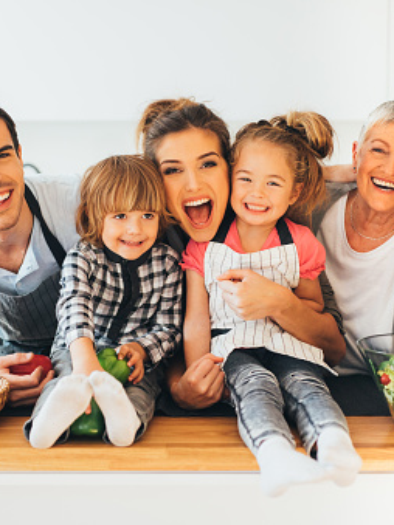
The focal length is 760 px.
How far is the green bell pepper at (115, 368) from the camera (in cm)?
125.2
